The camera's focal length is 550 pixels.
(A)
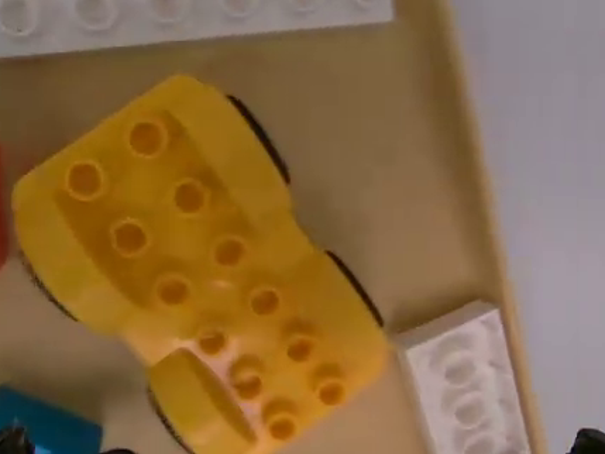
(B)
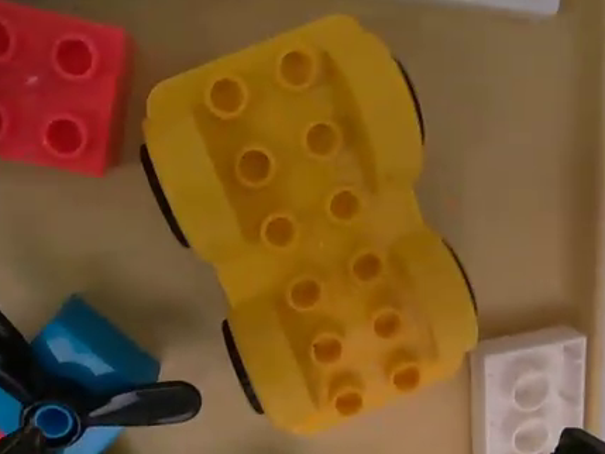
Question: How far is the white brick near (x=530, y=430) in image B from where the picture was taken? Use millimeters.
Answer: About 167mm.

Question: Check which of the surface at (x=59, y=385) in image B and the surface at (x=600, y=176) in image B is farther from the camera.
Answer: That would be the surface at (x=600, y=176) in image B.

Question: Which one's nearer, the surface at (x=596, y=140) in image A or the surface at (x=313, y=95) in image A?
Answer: It's the surface at (x=313, y=95) in image A.

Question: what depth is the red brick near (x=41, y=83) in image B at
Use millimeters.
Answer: Somewhere near 117mm.

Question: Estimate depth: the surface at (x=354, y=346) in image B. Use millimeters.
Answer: I'd estimate 139mm.

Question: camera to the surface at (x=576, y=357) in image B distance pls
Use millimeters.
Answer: The camera is 163mm from the surface at (x=576, y=357) in image B.

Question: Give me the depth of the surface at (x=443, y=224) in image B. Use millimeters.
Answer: Approximately 158mm.

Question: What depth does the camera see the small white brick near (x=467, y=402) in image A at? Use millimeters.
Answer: 176mm, roughly.

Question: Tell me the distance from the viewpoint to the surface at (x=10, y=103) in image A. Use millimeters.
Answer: About 136mm.

